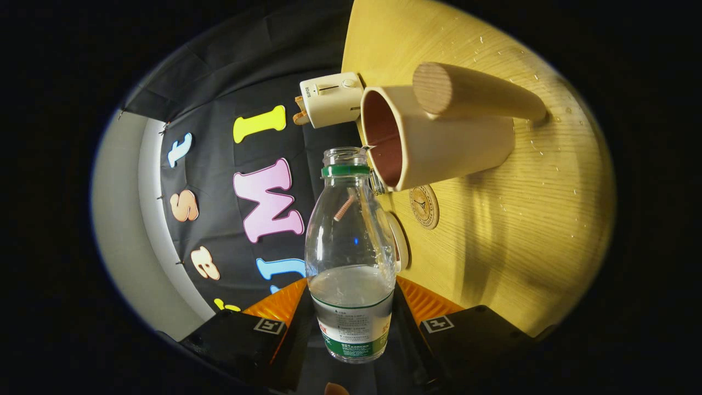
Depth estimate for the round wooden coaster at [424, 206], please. roughly 300 mm
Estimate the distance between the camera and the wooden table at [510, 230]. roughly 129 mm
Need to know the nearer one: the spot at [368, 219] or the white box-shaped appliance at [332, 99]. the spot at [368, 219]
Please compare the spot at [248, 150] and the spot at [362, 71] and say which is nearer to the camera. the spot at [362, 71]
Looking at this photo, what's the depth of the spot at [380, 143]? roughly 143 mm
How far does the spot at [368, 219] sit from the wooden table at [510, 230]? roughly 150 mm
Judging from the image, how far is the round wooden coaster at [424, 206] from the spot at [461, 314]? roughly 249 mm
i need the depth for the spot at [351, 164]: roughly 105 mm
